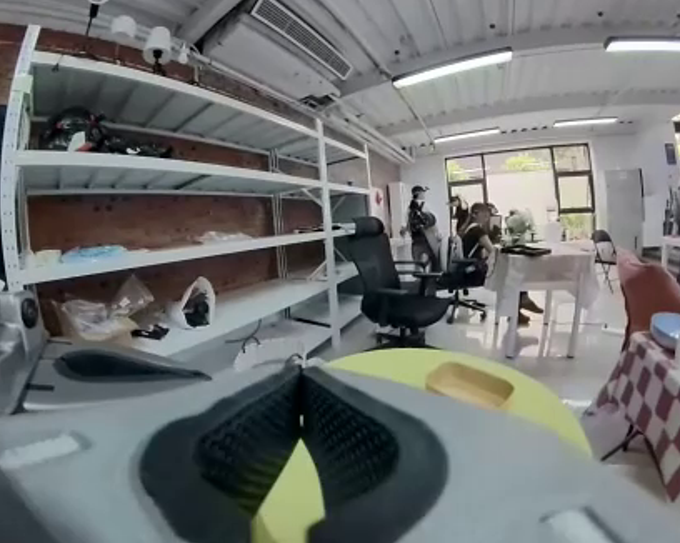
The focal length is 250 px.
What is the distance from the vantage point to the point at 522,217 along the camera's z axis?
1904 mm

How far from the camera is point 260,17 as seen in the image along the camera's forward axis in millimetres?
1208

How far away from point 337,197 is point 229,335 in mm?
2128

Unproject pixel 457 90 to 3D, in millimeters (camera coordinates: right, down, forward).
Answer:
(1888, -2662, 3196)

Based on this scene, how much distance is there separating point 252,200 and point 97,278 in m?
1.465

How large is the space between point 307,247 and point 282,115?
1.571 meters

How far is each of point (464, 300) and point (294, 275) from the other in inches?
79.07

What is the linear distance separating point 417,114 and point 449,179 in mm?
2171

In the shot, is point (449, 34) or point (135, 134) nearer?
point (135, 134)

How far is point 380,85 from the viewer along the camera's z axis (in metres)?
2.624

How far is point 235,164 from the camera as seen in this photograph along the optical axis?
1985 millimetres

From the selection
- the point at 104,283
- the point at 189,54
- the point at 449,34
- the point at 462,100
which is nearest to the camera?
the point at 104,283

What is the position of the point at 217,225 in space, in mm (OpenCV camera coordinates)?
(-1007, -371, 1899)

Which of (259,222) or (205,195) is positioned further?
(259,222)

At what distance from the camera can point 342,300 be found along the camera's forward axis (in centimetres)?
316.4

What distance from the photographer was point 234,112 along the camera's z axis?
1.327 m

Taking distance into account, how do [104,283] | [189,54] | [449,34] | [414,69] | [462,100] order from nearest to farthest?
[104,283] → [189,54] → [449,34] → [414,69] → [462,100]

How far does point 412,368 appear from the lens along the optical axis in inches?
25.34

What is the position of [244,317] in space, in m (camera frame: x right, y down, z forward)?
(-0.549, 0.276, 1.395)

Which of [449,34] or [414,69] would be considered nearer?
[449,34]

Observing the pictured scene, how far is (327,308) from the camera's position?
2838 mm

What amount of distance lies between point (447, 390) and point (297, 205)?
8.308ft

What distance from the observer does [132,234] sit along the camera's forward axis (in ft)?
4.303
